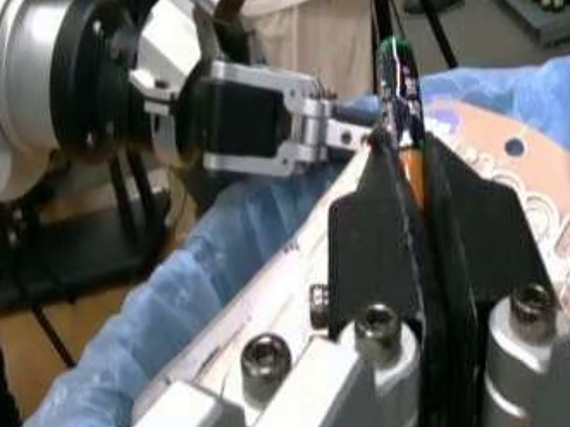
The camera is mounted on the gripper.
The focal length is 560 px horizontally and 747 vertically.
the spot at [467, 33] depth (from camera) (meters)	3.1
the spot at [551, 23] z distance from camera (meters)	2.7
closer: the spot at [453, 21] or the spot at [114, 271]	spot at [114, 271]
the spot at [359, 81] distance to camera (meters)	1.1
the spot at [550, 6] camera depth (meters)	2.7
